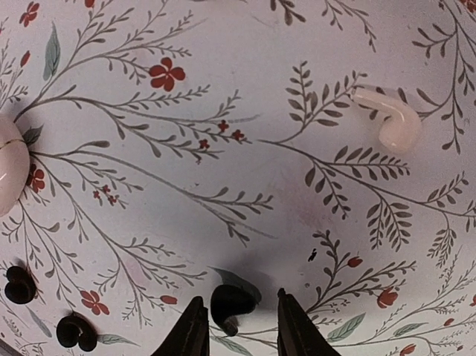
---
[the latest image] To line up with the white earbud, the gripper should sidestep right.
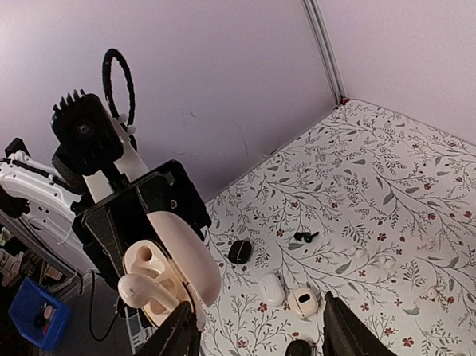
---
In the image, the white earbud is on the left.
